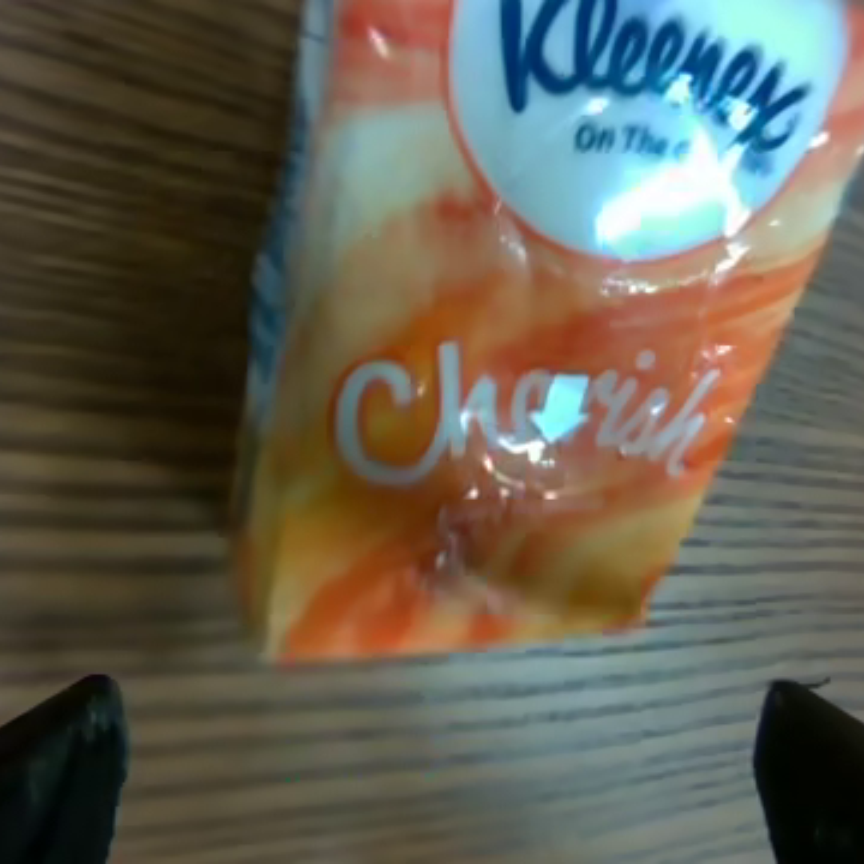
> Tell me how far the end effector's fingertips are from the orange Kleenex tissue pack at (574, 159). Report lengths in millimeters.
66 millimeters from the fingertips.
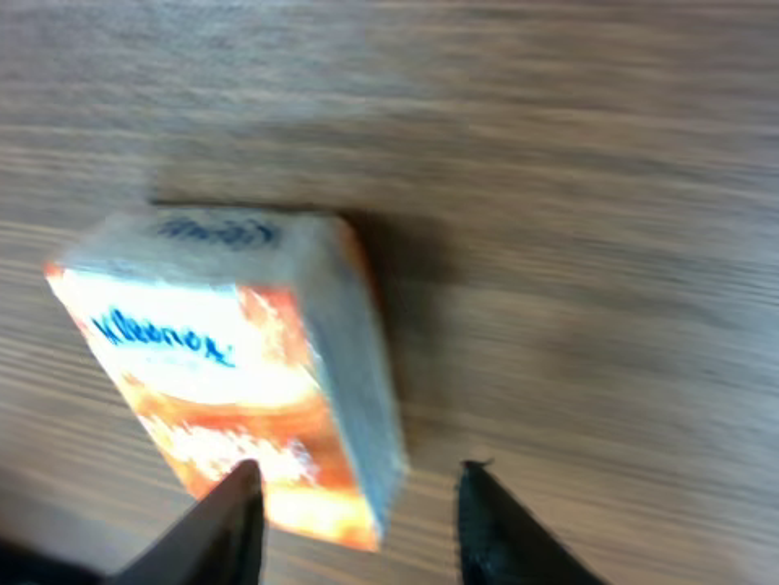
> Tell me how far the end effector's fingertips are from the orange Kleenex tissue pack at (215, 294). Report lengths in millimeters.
43 millimeters from the fingertips.
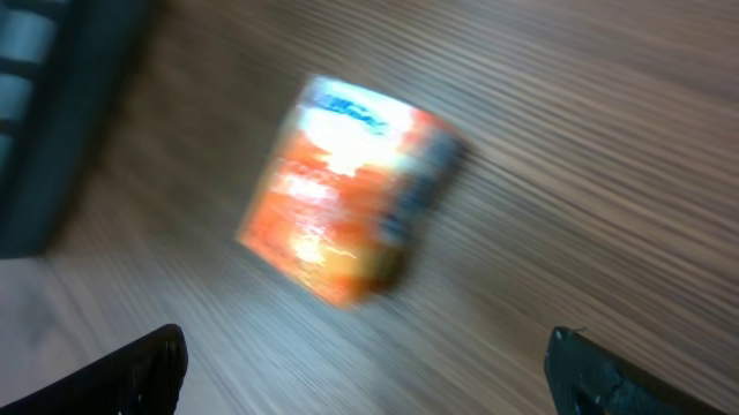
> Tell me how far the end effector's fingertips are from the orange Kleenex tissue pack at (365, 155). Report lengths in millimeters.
58 millimeters from the fingertips.
